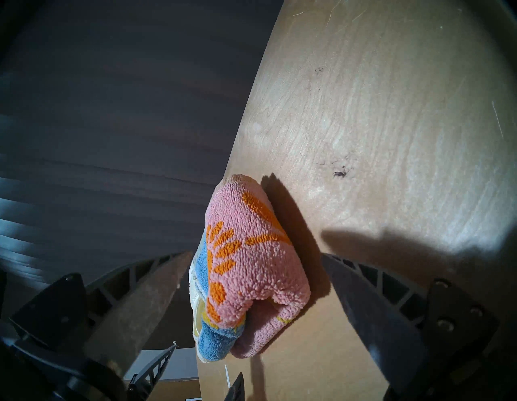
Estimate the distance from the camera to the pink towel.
129 mm
